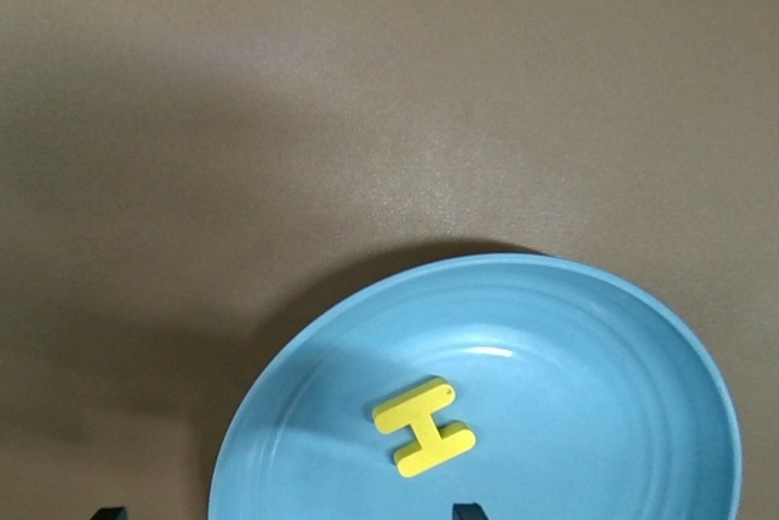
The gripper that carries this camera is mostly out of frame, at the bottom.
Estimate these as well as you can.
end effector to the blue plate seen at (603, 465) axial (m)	0.054
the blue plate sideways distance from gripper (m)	0.122 right
